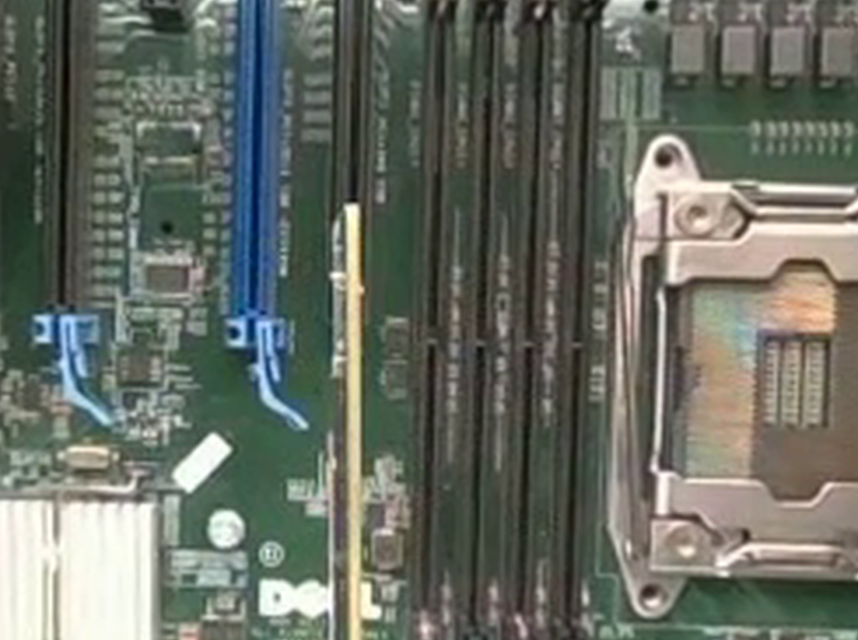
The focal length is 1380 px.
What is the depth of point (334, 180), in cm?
29.3
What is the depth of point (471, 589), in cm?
29.6
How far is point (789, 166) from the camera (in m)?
0.29
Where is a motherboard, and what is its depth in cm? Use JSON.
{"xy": [688, 92], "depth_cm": 29.2}
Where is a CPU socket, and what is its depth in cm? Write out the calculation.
Location: (789, 414)
Opposite edges: (788, 578), (798, 187)
Apparent size = √((798 − 788)² + (578 − 187)²) = 391 px
Physical size ≈ 8.3 cm
Depth = focal length × physical size / apparent size = 1380 × 8.3 / 391 = 29.3 cm
